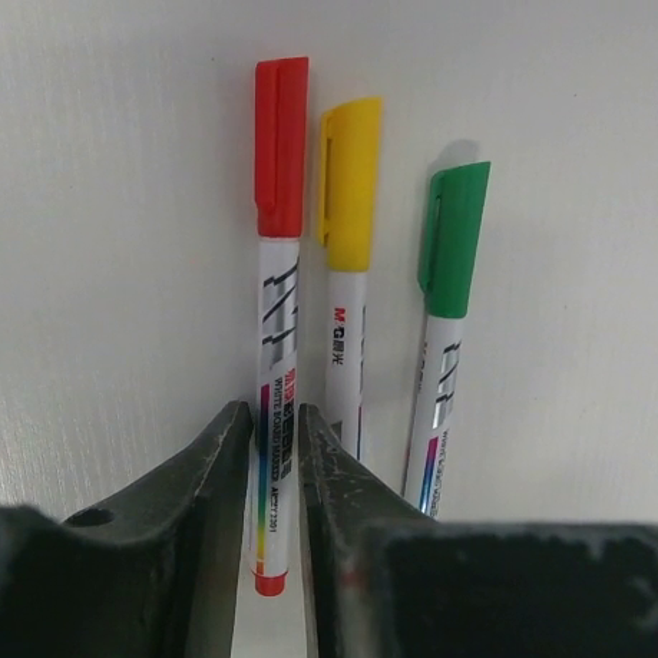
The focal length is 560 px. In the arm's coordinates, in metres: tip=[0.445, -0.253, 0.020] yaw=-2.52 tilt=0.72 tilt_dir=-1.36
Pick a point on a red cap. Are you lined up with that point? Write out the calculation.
Red cap: at (280, 93)
Spot straight below the gripper: (293, 410)
Error right in the picture ≈ -0.007 m
Error up in the picture ≈ 0.078 m
Picture right, in the arm's axes = (cos(yaw), sin(yaw)) = (cos(-2.52), sin(-2.52)) = (-0.813, -0.582)
Picture up, in the arm's axes = (-sin(yaw), cos(yaw)) = (0.582, -0.813)
Move = error right × picture right + error up × picture up = -0.007 × (-0.813, -0.582) + 0.078 × (0.582, -0.813) = (0.051, -0.059) m
Goal = tip + move = (0.445, -0.253) + (0.051, -0.059) = (0.496, -0.312) m
Length of the move = √(0.051² + (-0.059)²) = 0.078 m
Lined up (within 0.02 m)? 0.078 ≥ 0.02, so no
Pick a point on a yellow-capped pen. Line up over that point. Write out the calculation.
Yellow-capped pen: at (350, 128)
Spot straight below the gripper: (293, 410)
Error right in the picture ≈ 0.012 m
Error up in the picture ≈ 0.073 m
Picture right, in the arm's axes = (cos(yaw), sin(yaw)) = (cos(-2.52), sin(-2.52)) = (-0.813, -0.582)
Picture up, in the arm's axes = (-sin(yaw), cos(yaw)) = (0.582, -0.813)
Move = error right × picture right + error up × picture up = 0.012 × (-0.813, -0.582) + 0.073 × (0.582, -0.813) = (0.033, -0.066) m
Goal = tip + move = (0.445, -0.253) + (0.033, -0.066) = (0.478, -0.319) m
Length of the move = √(0.033² + (-0.066)²) = 0.074 m
Already lined up (within 0.02 m)? 0.074 ≥ 0.02, so no
